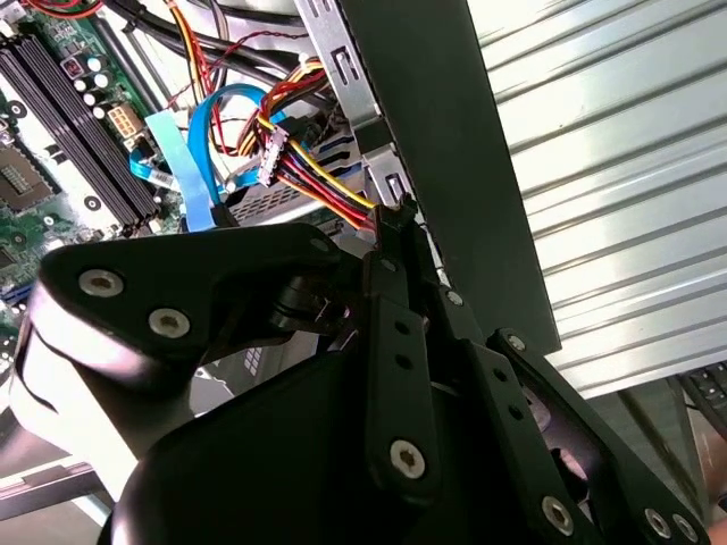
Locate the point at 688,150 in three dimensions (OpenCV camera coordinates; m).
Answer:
(0.246, -0.091, 0.335)

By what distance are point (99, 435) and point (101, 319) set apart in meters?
0.018

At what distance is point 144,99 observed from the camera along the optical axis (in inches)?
11.87

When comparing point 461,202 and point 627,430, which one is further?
point 627,430

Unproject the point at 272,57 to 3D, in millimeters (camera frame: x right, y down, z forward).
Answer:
(-47, -112, 236)

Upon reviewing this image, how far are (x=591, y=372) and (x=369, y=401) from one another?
454 mm

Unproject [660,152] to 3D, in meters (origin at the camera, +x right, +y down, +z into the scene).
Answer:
(0.226, -0.089, 0.336)

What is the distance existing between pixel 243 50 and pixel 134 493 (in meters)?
0.237

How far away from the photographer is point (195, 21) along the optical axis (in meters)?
0.280

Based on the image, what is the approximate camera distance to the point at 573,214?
363mm

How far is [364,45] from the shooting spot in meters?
0.140

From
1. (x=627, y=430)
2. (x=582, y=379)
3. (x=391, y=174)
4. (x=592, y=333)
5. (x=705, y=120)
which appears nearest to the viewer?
(x=391, y=174)

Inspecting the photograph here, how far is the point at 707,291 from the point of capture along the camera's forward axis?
40.3 cm

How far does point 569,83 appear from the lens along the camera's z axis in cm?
31.0

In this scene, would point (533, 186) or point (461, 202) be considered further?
point (533, 186)

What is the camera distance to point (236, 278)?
0.092 m

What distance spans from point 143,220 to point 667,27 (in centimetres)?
38.7

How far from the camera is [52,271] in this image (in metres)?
0.069

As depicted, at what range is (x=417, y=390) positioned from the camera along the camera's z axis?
0.079m

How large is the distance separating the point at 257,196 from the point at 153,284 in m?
0.175

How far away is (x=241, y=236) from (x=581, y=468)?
0.296ft

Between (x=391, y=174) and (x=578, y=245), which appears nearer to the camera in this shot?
(x=391, y=174)

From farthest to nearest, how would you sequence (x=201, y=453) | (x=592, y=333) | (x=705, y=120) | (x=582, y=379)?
1. (x=582, y=379)
2. (x=592, y=333)
3. (x=705, y=120)
4. (x=201, y=453)
